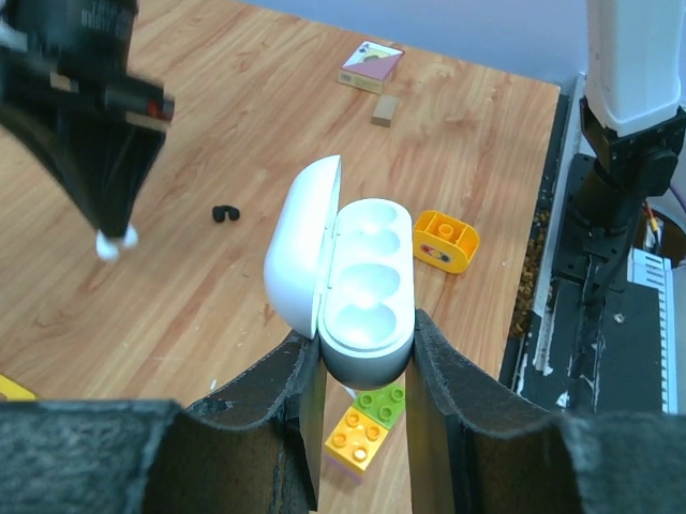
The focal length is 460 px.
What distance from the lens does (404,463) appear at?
0.334 metres

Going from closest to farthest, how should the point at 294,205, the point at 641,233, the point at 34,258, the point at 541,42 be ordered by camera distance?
the point at 294,205 → the point at 34,258 → the point at 641,233 → the point at 541,42

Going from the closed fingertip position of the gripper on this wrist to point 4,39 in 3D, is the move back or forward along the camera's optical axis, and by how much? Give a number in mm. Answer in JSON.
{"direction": "forward", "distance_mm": 65}

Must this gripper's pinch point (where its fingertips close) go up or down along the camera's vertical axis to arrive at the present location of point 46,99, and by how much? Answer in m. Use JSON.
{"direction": "up", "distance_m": 0.094}

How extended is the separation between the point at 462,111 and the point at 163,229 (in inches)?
15.71

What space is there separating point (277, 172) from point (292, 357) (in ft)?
1.445

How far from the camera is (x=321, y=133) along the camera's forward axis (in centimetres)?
56.6

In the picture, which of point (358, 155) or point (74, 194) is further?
point (358, 155)

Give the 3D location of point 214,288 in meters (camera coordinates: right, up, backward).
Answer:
(-0.114, -0.029, -0.423)

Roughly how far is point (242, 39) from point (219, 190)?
0.322 m

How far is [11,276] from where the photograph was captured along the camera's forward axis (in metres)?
0.424

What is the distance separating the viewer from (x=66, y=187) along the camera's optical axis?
0.284m

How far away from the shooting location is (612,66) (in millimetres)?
333

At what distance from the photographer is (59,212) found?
1.552 ft

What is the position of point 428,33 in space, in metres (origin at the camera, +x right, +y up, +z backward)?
(0.136, 0.356, -0.731)

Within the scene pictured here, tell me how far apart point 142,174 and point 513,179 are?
39.9 centimetres

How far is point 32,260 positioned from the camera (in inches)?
17.17

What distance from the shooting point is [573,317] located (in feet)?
1.364

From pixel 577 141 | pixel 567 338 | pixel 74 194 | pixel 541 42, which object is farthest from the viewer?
pixel 541 42

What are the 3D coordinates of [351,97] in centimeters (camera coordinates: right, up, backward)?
(1.1, 21.1, -61.6)

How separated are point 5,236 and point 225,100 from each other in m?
0.287

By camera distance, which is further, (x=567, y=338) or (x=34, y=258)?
(x=34, y=258)

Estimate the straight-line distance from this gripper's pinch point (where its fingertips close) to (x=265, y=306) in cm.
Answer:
27.6

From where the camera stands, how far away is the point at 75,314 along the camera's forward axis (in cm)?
40.4

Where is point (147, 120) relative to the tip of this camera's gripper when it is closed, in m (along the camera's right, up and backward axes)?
(-0.124, 0.100, -0.133)

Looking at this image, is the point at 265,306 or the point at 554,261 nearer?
the point at 265,306

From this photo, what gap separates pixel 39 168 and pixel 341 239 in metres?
0.510
